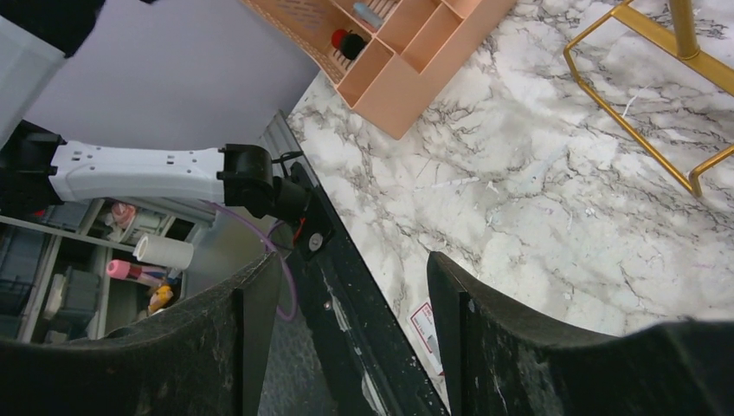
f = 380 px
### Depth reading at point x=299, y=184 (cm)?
64.9

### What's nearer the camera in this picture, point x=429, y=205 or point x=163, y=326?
point x=163, y=326

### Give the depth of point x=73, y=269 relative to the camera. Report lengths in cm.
216.4

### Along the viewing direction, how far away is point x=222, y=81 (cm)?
73.1

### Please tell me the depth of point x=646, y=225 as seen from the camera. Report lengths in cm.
28.4

